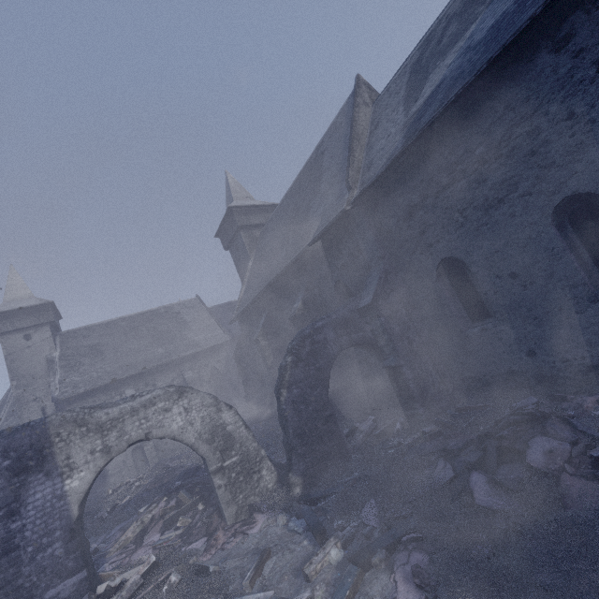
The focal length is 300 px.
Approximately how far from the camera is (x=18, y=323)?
23.5m

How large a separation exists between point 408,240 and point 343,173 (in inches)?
161

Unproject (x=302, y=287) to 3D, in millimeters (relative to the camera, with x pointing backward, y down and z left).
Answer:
(-13617, -532, -149)

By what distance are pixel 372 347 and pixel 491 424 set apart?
4052 millimetres

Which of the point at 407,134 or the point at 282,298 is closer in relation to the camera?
the point at 407,134

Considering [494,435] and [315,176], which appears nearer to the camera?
[494,435]

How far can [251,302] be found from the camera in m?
17.0

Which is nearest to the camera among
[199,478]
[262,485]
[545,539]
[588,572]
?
[588,572]

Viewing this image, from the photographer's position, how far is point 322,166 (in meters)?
14.2

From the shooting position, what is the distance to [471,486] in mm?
4660

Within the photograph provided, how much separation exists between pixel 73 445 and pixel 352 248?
31.3ft

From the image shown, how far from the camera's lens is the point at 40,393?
74.7 ft

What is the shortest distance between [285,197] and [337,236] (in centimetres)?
970

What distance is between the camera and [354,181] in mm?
10398

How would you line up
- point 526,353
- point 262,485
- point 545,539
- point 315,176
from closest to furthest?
point 545,539 → point 526,353 → point 262,485 → point 315,176

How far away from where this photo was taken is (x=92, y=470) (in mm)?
6945

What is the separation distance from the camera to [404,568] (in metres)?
4.18

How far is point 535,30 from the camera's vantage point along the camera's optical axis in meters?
5.81

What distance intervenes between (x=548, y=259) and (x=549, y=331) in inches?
65.5

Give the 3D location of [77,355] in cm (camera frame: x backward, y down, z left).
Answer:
(-2438, 453, 1809)

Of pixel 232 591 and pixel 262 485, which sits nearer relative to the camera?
pixel 232 591

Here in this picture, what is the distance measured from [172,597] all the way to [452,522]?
5.10 metres

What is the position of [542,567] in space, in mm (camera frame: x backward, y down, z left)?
(-3072, 2751, -2491)
